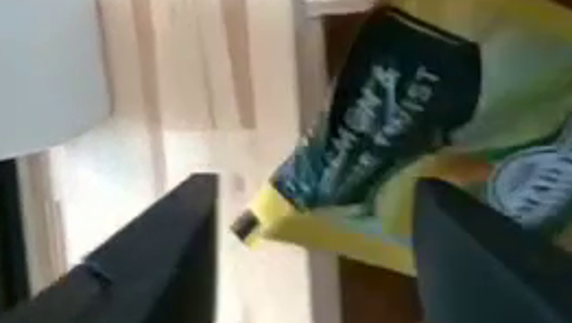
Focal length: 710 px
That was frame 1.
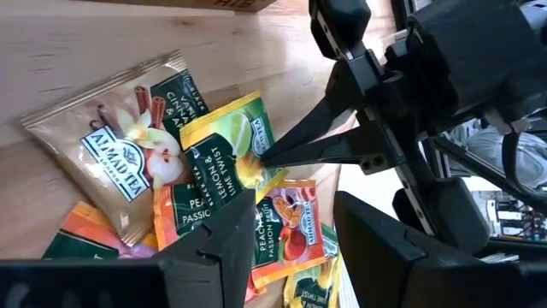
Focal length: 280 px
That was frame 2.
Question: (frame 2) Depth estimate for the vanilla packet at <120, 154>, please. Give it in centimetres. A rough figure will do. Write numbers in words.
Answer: twelve centimetres

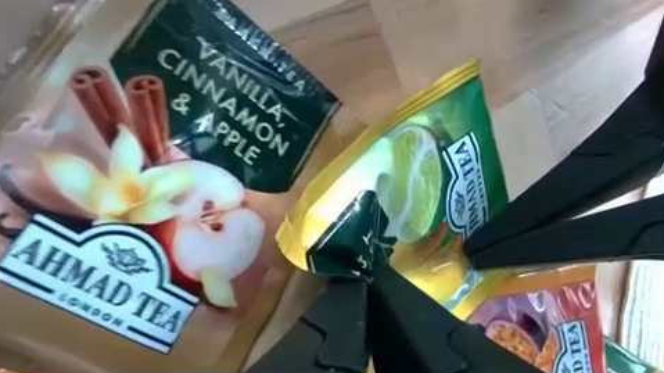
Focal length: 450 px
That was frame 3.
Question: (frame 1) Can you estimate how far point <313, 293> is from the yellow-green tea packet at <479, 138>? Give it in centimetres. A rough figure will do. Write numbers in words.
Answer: five centimetres

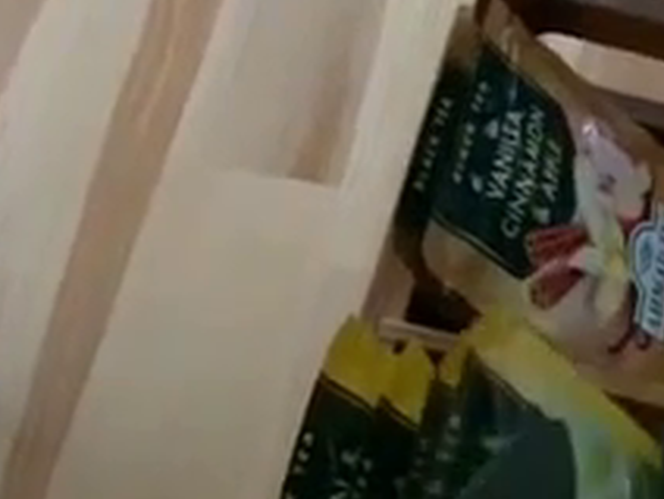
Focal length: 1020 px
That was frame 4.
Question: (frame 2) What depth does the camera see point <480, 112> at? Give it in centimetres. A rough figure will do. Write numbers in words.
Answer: fourteen centimetres

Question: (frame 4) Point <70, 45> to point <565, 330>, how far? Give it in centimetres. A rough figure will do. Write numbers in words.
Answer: sixteen centimetres

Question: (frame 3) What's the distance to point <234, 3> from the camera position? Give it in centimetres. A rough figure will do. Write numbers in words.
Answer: ten centimetres

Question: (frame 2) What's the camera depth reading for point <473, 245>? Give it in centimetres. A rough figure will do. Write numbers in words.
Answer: fifteen centimetres

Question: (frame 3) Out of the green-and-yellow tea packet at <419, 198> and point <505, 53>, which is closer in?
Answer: the green-and-yellow tea packet at <419, 198>

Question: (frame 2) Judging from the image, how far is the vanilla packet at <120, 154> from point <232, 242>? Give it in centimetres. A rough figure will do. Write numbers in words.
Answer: nine centimetres

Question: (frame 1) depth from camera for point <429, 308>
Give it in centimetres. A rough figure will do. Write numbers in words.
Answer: ten centimetres

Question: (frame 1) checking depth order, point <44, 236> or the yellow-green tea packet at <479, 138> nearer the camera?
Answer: the yellow-green tea packet at <479, 138>

